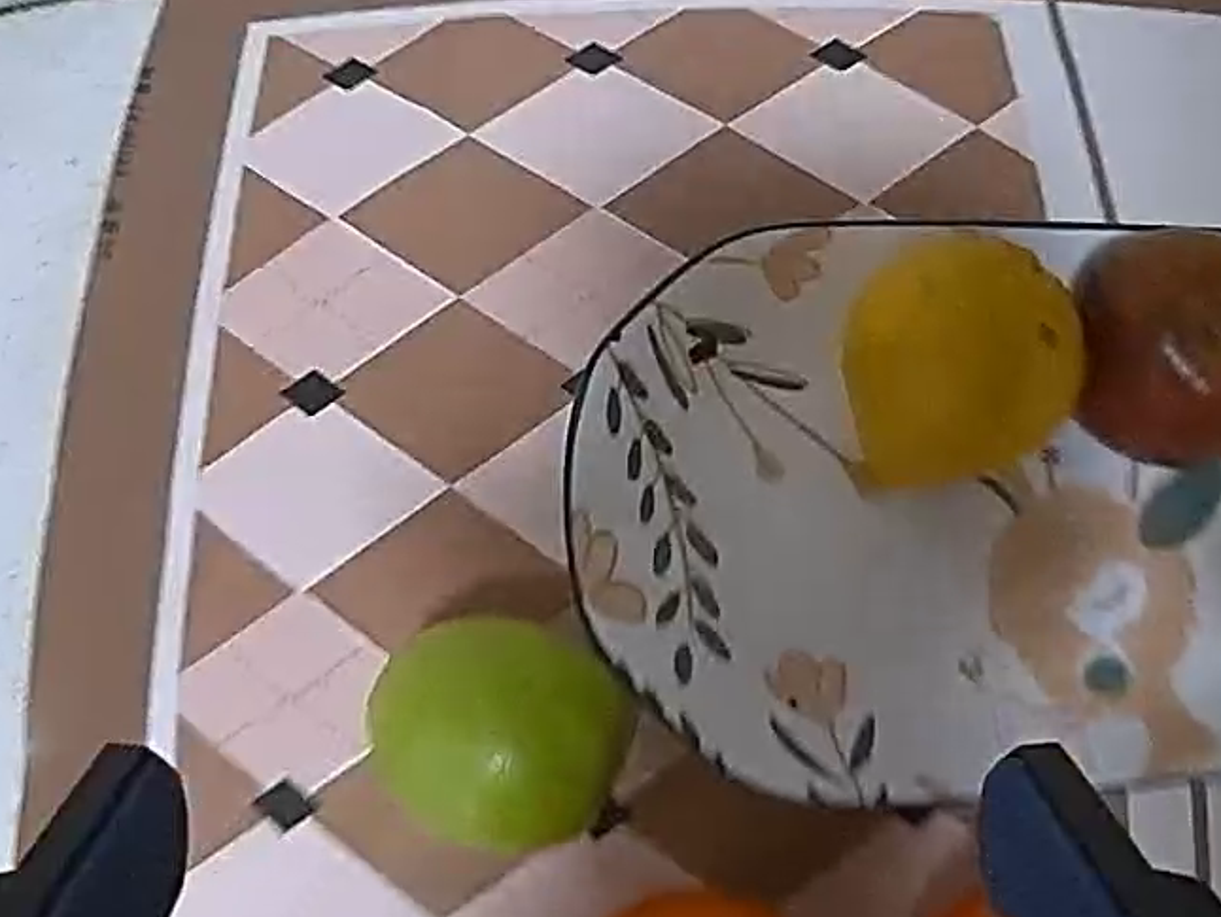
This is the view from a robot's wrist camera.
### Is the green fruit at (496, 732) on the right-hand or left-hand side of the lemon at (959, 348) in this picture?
Left

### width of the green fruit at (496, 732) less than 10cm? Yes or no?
Yes

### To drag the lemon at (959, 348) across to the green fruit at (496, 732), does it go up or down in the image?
Down

